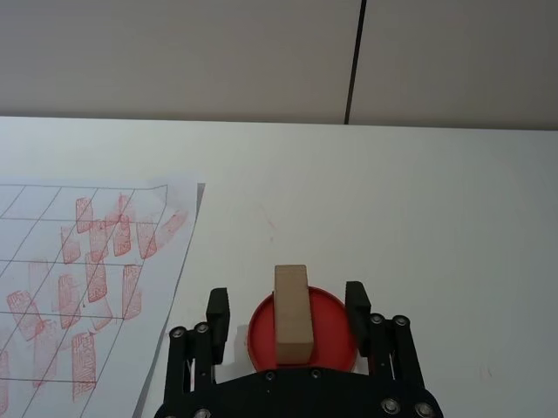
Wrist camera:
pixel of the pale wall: (173, 51)
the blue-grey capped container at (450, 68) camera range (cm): Blue-grey capped container not found
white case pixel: Not in this picture
